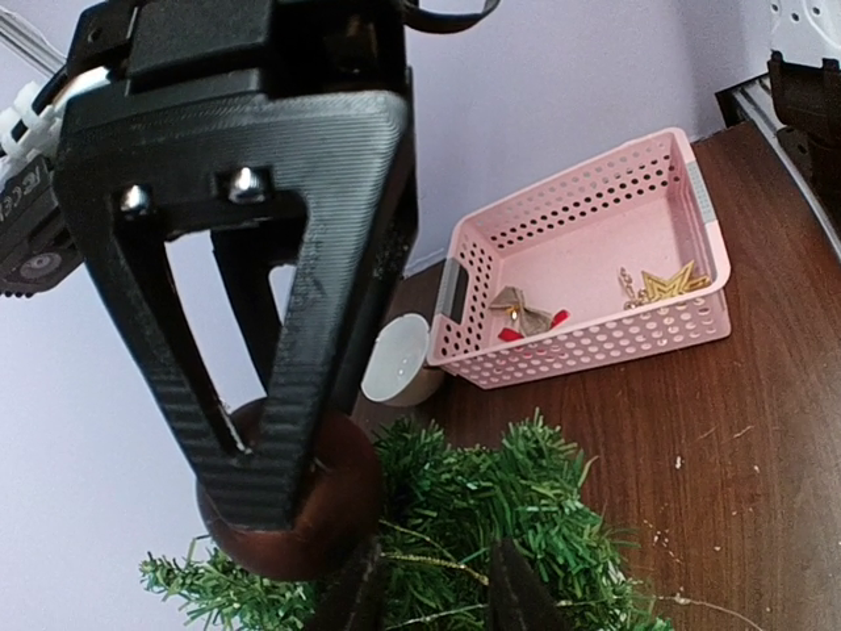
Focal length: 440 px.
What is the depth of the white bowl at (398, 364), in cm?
52.1
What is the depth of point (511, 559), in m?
0.079
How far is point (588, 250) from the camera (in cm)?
47.8
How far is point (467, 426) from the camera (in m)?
0.479
